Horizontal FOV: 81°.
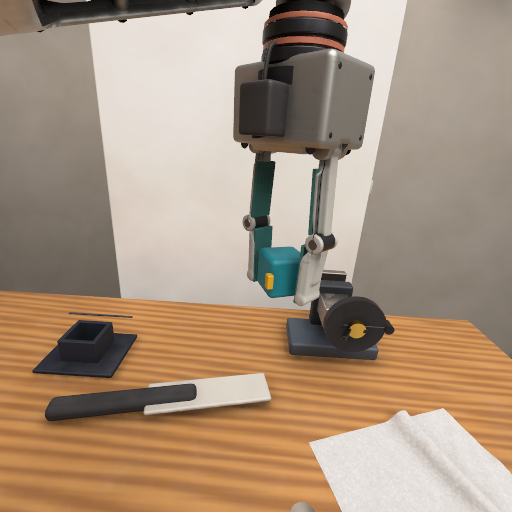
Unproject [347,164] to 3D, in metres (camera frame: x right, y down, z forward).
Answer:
(0.234, -0.234, 0.769)

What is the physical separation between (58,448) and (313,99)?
0.522m

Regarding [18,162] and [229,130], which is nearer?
[229,130]

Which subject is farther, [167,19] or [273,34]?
[167,19]

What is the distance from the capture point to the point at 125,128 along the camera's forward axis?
0.749 meters

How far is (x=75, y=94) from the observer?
1.424 meters

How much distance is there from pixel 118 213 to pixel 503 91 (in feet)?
5.699

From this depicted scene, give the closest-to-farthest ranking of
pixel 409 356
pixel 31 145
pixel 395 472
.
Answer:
pixel 395 472 → pixel 409 356 → pixel 31 145

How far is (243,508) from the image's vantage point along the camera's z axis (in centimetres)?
35.7

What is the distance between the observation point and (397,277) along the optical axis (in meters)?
1.735

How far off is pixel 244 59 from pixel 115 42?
0.969 ft

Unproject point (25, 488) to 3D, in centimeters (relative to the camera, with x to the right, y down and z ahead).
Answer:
(-27.8, 28.0, 36.2)

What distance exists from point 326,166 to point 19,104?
182.3 centimetres

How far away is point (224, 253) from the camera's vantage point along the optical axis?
86.6cm

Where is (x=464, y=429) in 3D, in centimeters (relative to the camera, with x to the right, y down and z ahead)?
(33.0, 27.4, 47.5)

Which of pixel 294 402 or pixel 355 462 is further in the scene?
pixel 294 402

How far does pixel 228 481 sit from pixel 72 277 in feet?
5.765

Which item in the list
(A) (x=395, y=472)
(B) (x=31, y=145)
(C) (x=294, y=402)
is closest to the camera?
(A) (x=395, y=472)

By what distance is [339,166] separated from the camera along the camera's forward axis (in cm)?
77.2

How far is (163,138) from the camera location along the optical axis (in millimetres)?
756

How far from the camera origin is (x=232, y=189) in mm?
799

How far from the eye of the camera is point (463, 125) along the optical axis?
1437 millimetres

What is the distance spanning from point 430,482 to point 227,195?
688 millimetres
